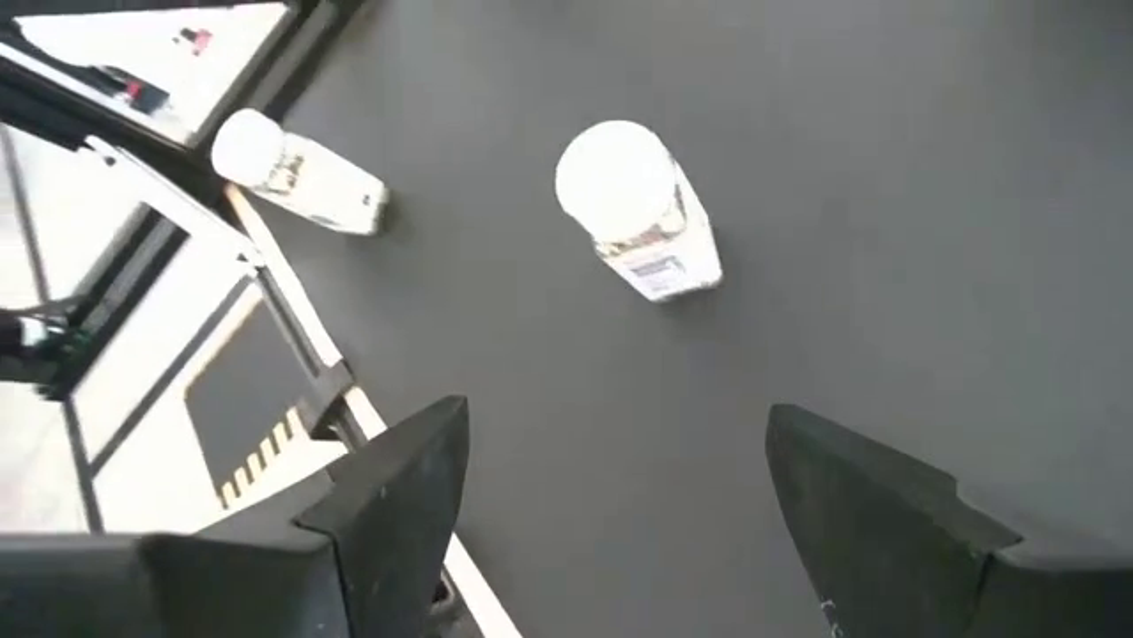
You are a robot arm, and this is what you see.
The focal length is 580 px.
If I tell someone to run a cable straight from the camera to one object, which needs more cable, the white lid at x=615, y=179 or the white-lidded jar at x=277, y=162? The white-lidded jar.
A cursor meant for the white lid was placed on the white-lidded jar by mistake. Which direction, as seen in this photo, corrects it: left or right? Right.
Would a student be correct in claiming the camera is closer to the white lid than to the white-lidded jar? Yes.
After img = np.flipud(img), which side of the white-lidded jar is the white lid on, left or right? Right.
